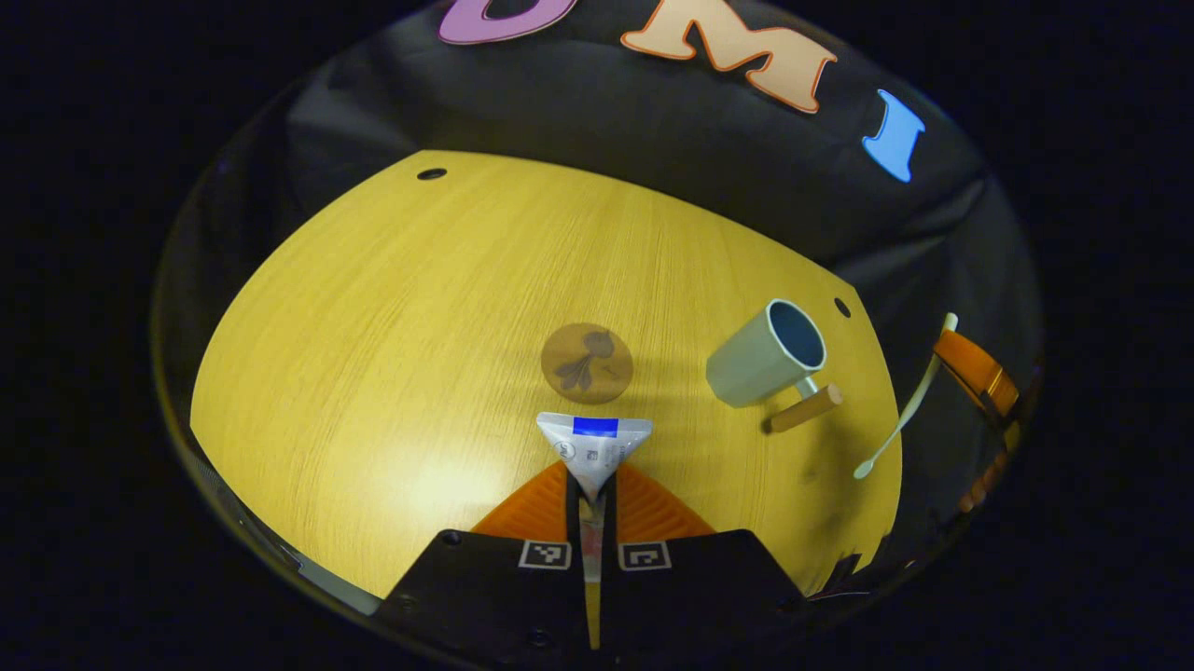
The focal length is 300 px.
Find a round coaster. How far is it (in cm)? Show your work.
Location: (586, 355)
Edges: (542, 363), (631, 363)
Apparent size = 631 − 542 = 89 px
Physical size ≈ 7.9 cm
Distance from the camera = focal length × physical size / apparent size = 300 × 7.9 / 89 = 26.6 cm
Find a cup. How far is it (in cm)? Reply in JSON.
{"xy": [769, 360], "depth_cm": 19.4}
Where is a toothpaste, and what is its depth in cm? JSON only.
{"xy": [594, 444], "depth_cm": 11.3}
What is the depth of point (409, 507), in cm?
15.0
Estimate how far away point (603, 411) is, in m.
0.232
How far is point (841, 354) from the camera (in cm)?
36.2
